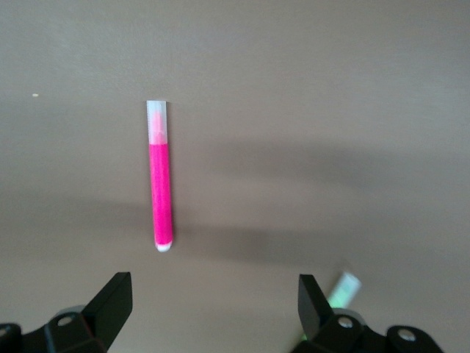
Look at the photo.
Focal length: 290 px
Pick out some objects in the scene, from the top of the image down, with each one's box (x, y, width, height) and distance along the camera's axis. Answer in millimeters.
1. pink marker: [147, 101, 26, 151]; 244 mm
2. green marker: [301, 272, 60, 68]; 282 mm

